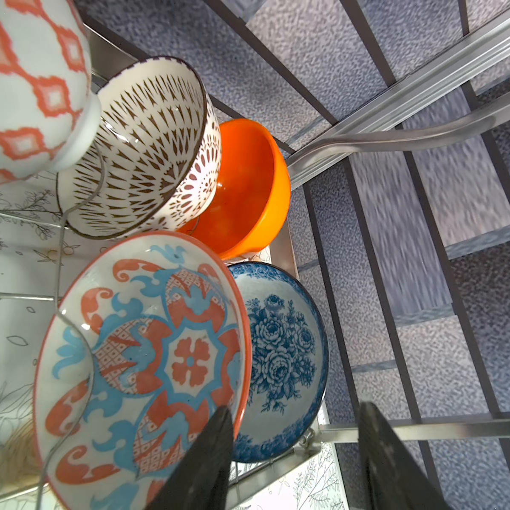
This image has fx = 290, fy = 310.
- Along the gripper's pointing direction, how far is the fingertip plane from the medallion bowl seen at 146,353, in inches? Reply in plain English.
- The approach depth from the fingertips to the medallion bowl seen at 146,353 is about 2.5 in.
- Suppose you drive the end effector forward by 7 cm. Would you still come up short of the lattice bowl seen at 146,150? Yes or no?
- yes
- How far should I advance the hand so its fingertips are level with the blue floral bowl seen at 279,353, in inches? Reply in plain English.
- Along the tool axis, the blue floral bowl seen at 279,353 sits beyond the tool tip by 4.3 in.
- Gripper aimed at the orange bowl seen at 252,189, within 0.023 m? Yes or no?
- no
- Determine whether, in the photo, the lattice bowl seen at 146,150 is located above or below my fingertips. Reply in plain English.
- The lattice bowl seen at 146,150 appears above the fingertips in the photo.
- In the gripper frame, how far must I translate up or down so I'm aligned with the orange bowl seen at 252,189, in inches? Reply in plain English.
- The gripper's vertical error to the orange bowl seen at 252,189, expressed in its own frame, is 1.0 in up.
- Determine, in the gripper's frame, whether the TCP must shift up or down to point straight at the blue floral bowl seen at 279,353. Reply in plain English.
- In the tool frame, pointing straight at the blue floral bowl seen at 279,353 requires the gripper to move down.
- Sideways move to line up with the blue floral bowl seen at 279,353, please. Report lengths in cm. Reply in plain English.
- The sideways correction needed to align the end effector with the blue floral bowl seen at 279,353 is 1.2 cm to the left.
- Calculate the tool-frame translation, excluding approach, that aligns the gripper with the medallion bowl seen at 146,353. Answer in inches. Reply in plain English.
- To line the gripper up with the medallion bowl seen at 146,353 in its own frame, it should move 3.4 in to the left and 1.3 in down.
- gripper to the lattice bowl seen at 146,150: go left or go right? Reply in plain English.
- The lateral correction needed for the lattice bowl seen at 146,150 is to the left.
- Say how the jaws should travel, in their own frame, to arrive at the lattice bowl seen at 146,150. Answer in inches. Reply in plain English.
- The fingertips will meet the lattice bowl seen at 146,150 after a gripper-frame move of 4.5 in to the left, 2.3 in up and 6.5 in forward.
